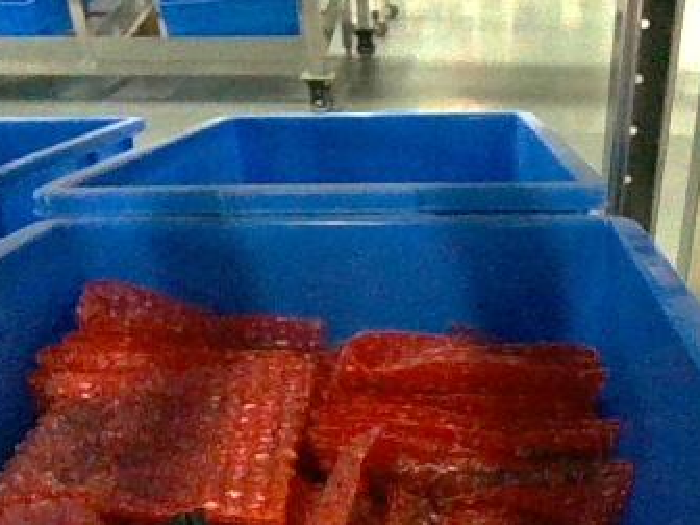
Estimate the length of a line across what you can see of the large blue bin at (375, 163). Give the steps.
Physical span ≈ 34.6 cm
Endpoints: (96, 166), (581, 161)
Apparent span = √((581 − 96)² + (166 − 161)²) = 485 px
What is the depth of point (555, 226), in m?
0.48
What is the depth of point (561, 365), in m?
0.41
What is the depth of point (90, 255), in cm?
48.4
